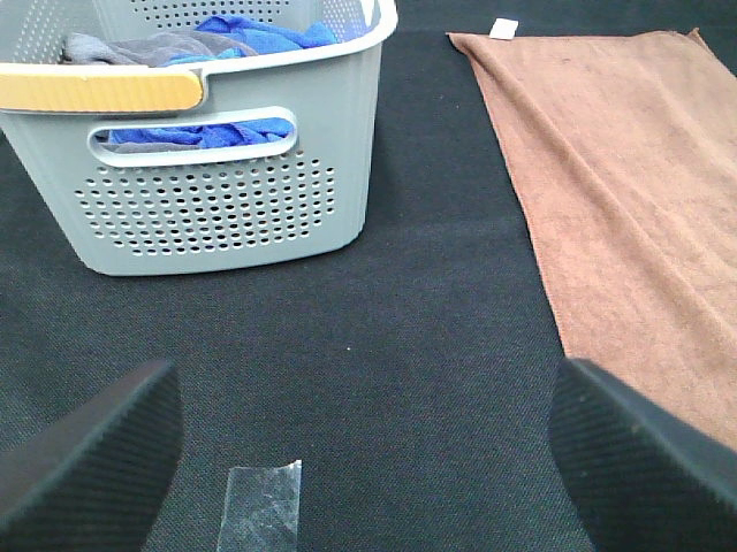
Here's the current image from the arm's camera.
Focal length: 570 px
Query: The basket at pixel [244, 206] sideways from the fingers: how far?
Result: 8.2 cm to the left
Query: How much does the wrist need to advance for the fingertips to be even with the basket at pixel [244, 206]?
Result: about 29.0 cm
